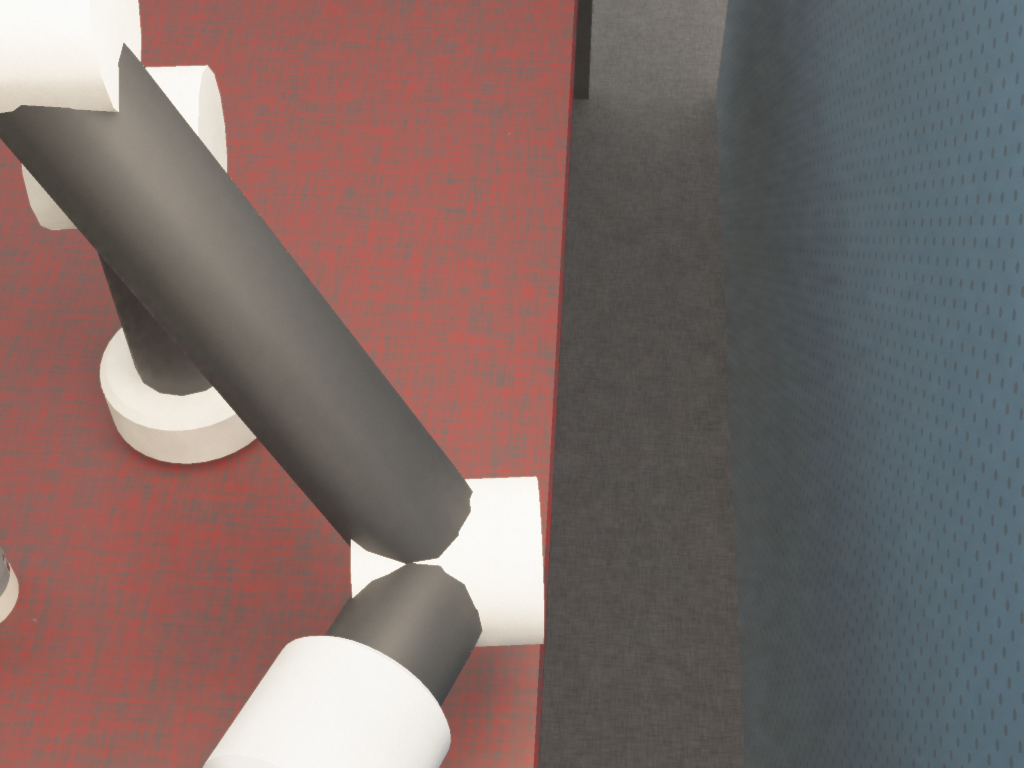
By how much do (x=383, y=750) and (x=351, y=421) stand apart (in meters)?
0.12

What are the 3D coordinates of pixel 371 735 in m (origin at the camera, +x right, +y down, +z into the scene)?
(-0.047, 0.118, 0.495)

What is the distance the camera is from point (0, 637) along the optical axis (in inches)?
26.58

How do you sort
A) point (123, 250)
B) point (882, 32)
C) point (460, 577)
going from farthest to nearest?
point (882, 32), point (460, 577), point (123, 250)

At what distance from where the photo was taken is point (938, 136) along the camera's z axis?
2.452 feet

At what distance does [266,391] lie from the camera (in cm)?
51.2

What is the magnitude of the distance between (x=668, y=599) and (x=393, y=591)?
1038 mm

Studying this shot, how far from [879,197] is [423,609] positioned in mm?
475

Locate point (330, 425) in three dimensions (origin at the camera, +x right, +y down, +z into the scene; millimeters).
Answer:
(-65, 15, 522)

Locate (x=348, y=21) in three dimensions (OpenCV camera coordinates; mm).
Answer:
(-107, -237, 961)

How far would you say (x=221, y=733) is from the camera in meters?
0.64

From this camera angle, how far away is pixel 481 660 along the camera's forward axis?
0.67m

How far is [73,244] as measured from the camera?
0.83 meters

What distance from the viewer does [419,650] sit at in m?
0.53

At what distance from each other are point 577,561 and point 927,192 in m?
0.88

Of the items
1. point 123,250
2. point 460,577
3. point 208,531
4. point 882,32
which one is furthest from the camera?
point 882,32

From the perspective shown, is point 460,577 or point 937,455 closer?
point 460,577

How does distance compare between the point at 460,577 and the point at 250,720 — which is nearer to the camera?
the point at 250,720

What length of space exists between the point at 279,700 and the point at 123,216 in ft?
0.56

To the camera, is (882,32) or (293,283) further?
(882,32)

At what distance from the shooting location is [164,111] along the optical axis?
18.85 inches

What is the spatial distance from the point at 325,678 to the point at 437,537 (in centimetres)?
7.4

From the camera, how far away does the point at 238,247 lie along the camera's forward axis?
0.49 meters
